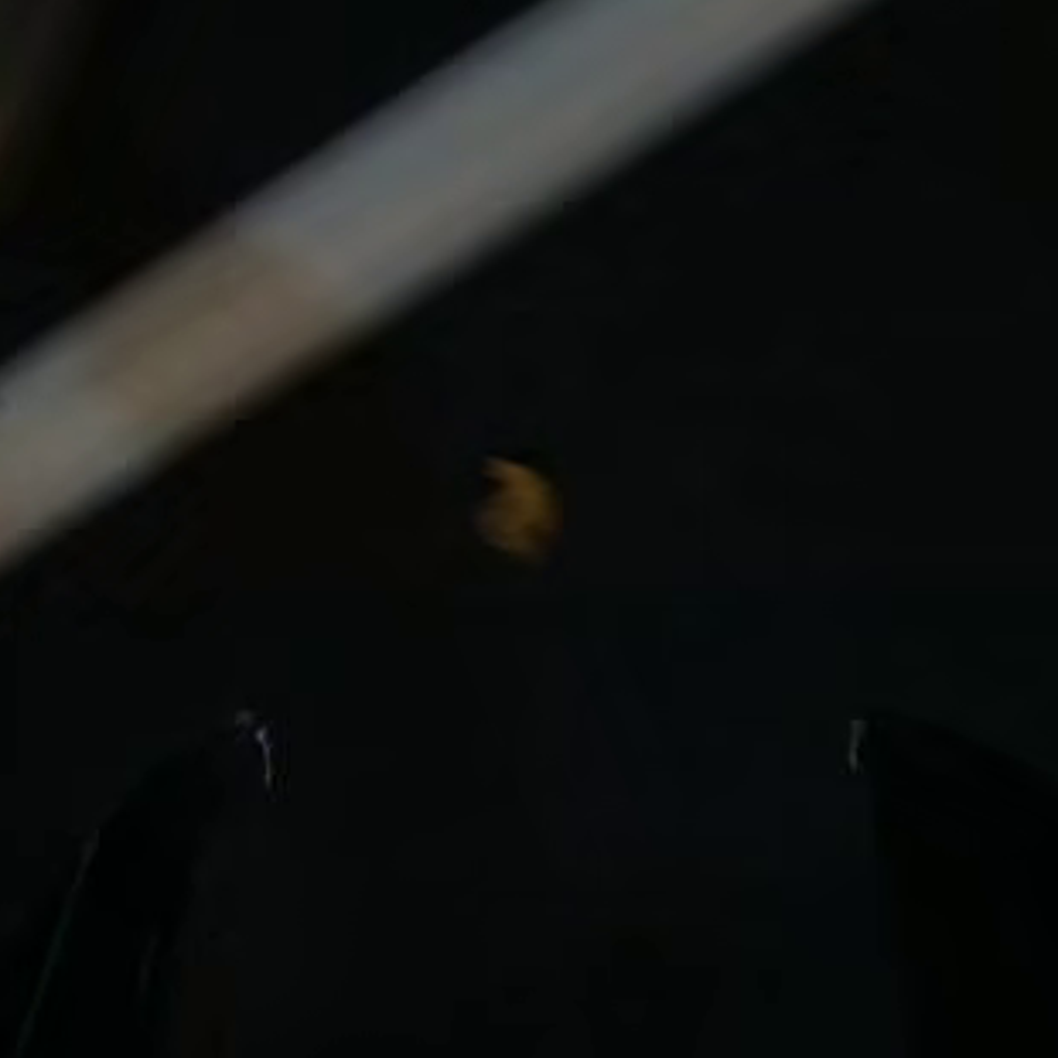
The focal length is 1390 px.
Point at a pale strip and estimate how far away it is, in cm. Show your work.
Position in the image: (353, 281)
Edge pixels: (287, 174), (383, 319)
Span in the image = √((383 - 287)² + (319 - 174)²) = 174 px
True span ≈ 5.2 cm
Distance = focal length · true span / span in the image = 1390 · 5.2 / 174 = 41.5 cm
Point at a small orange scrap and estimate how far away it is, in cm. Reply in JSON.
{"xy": [520, 503], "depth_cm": 45.2}
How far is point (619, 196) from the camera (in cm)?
42.8
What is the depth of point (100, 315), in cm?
41.9
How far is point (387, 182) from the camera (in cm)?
41.7
